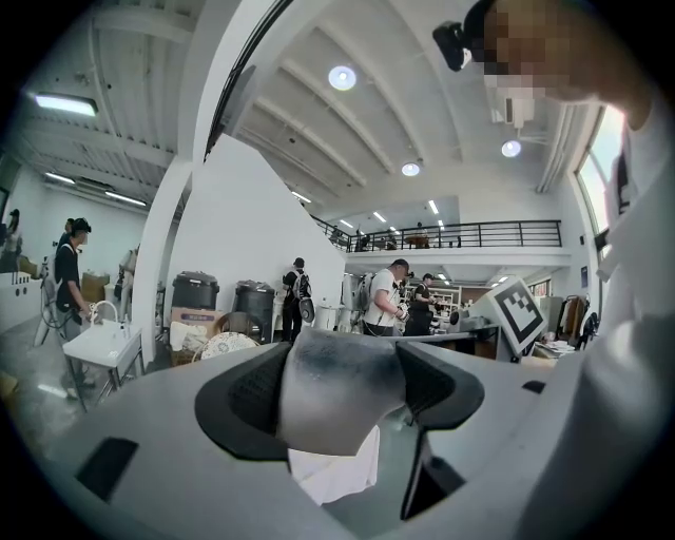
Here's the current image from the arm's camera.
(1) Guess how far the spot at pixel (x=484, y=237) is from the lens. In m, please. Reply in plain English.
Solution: Close to 3.81 m.
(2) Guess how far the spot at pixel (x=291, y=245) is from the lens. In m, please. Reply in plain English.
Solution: Close to 3.32 m.
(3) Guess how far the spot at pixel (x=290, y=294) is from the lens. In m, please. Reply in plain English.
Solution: Close to 2.67 m.
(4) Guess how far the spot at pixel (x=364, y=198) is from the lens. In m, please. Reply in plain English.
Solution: Close to 6.51 m.
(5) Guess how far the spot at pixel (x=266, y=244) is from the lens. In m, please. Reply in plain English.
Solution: Close to 2.89 m.
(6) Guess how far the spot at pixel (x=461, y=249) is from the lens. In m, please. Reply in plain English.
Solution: Close to 4.08 m.
